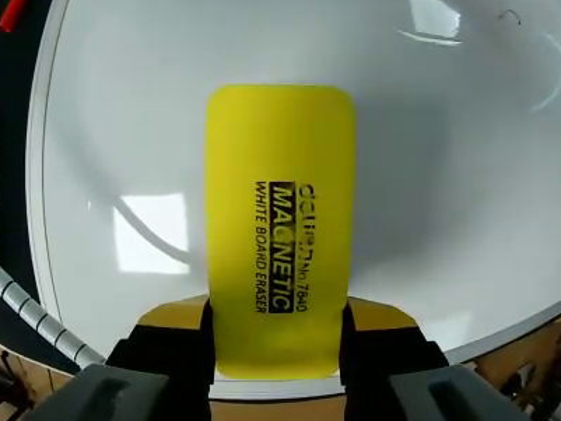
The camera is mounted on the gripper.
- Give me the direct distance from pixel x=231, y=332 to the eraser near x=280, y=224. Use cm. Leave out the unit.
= 4.3
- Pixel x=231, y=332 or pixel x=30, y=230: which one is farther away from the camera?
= pixel x=30, y=230
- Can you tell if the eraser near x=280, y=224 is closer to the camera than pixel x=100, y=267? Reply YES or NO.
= YES.
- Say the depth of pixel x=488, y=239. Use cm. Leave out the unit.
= 16.7
